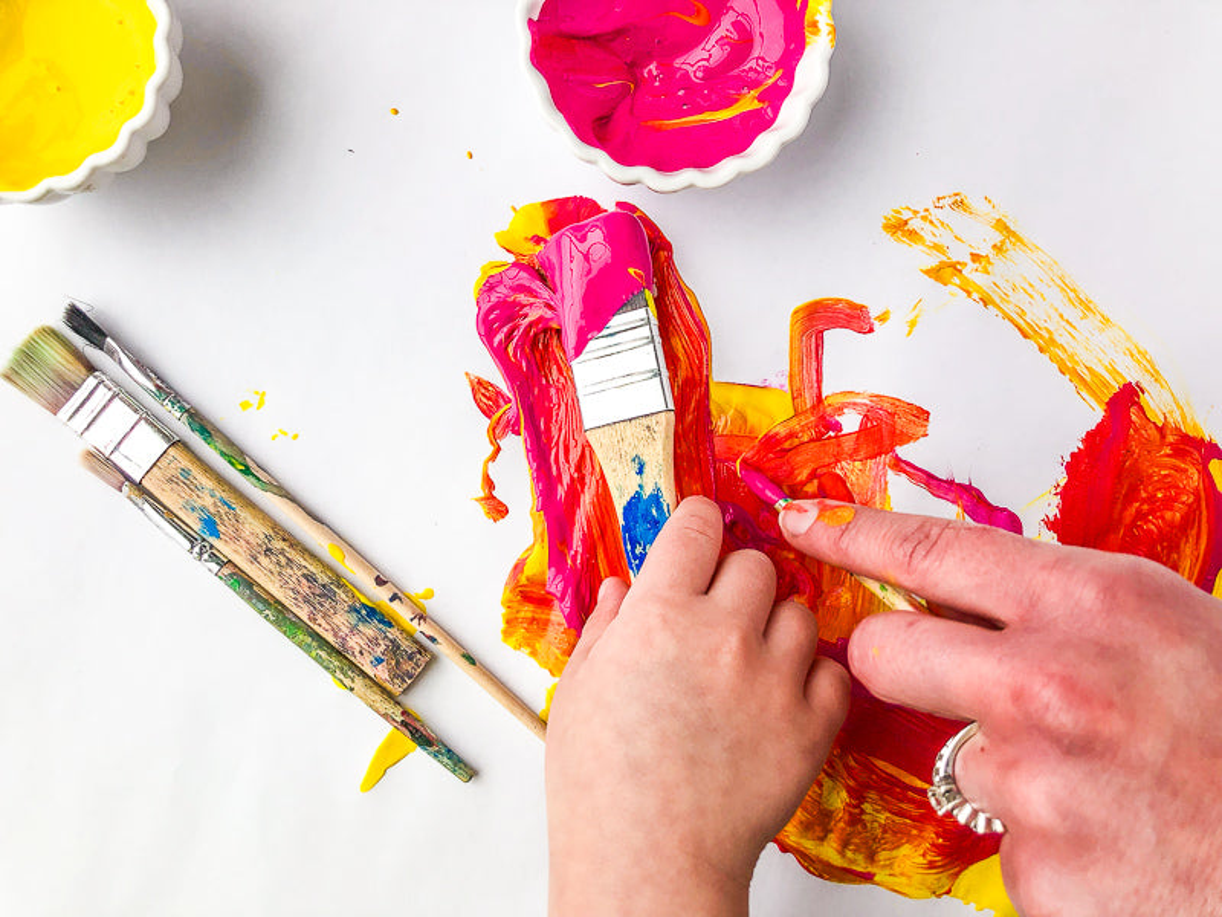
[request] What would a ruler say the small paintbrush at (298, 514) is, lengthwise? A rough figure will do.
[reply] Roughly 7 inches
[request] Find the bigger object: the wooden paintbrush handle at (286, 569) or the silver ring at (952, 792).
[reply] The wooden paintbrush handle
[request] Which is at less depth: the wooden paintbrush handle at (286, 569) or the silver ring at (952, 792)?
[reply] The silver ring
